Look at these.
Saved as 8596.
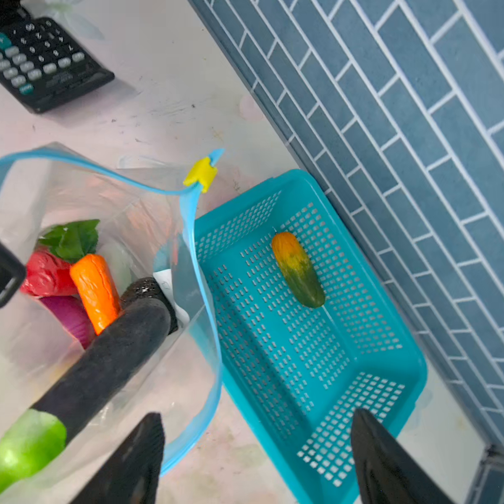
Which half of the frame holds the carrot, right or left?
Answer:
left
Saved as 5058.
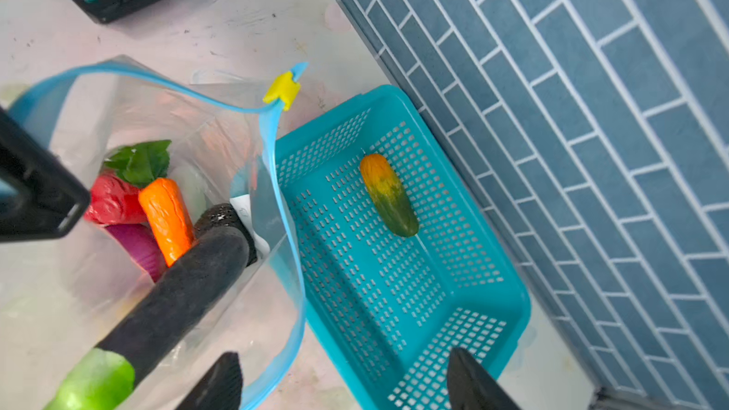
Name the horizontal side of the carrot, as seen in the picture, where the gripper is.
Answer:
right
